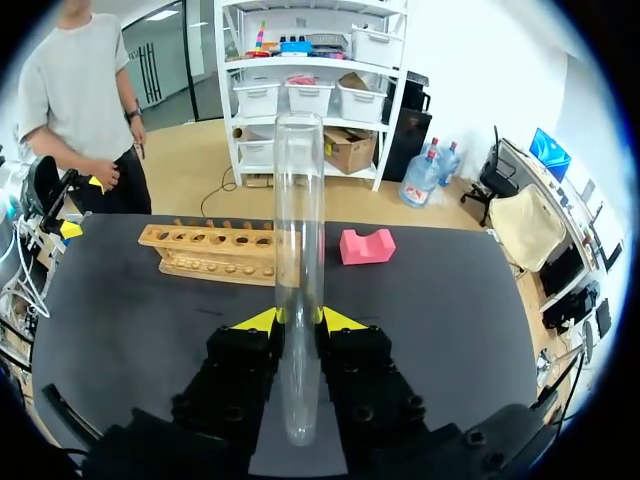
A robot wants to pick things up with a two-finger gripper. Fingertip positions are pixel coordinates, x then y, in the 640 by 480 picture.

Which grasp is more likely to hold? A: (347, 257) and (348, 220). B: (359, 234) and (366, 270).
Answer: B

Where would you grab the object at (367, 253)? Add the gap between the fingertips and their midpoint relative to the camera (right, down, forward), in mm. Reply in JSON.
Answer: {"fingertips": [[362, 235], [368, 269]], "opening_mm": 68, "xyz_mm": [98, 31, 341]}

